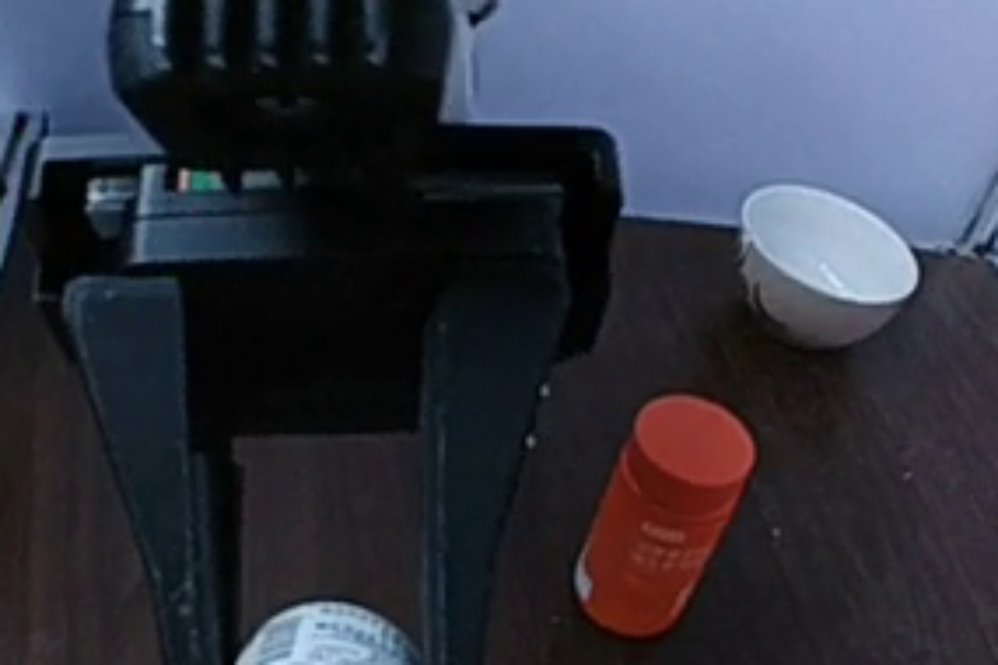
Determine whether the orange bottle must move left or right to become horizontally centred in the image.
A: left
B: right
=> A
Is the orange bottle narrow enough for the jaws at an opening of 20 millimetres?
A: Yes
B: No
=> B
